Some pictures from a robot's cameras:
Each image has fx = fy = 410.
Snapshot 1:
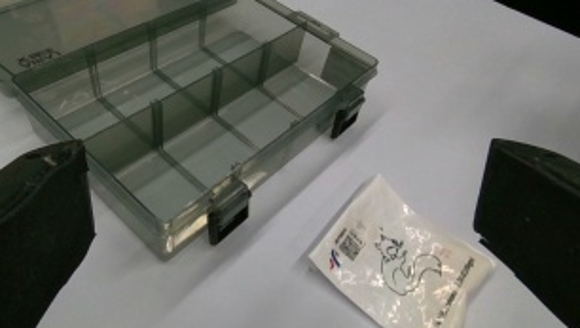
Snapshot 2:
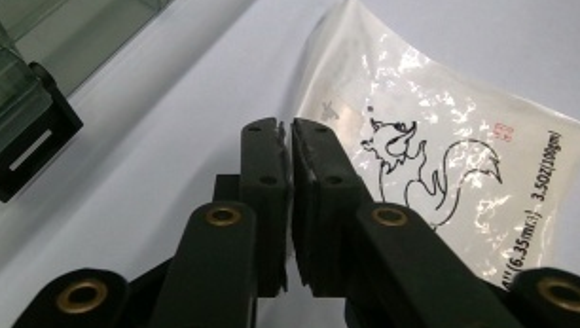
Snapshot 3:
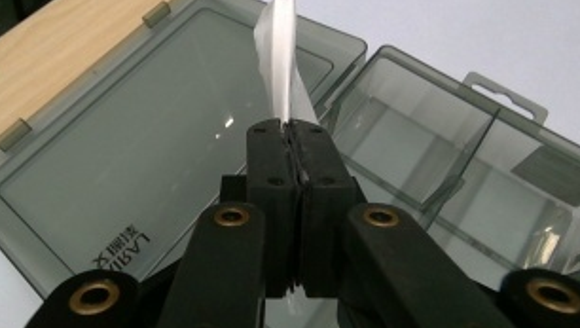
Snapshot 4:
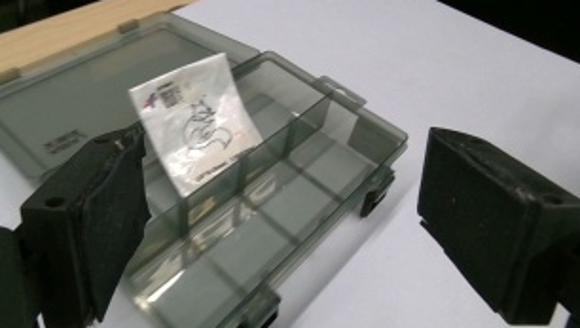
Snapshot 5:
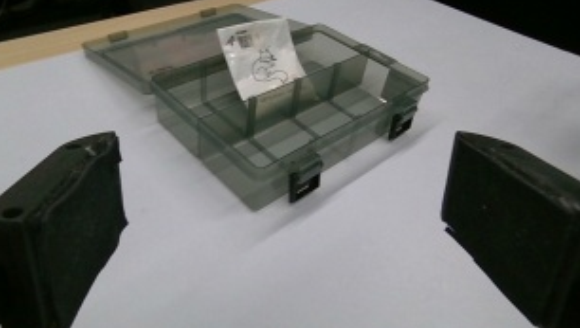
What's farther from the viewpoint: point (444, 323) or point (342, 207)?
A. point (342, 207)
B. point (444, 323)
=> A
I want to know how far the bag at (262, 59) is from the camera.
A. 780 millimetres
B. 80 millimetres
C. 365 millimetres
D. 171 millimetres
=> C
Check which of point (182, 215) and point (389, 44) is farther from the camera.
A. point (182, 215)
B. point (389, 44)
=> B
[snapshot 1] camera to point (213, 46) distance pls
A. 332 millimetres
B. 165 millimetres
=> A
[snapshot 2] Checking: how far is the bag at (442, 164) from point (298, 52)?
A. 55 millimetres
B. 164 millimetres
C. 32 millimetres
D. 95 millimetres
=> A
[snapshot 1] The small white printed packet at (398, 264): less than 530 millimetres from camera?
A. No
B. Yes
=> B
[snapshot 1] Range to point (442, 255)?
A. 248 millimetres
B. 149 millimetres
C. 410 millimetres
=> A
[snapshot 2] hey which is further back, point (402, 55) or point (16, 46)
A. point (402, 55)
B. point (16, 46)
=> A
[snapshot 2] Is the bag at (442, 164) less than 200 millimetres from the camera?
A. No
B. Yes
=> B
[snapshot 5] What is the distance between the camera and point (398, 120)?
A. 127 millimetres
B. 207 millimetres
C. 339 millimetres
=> C
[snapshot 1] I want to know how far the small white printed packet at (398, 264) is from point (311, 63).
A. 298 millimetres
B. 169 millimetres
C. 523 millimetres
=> B
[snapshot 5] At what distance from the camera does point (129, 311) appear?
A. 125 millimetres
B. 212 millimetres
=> B
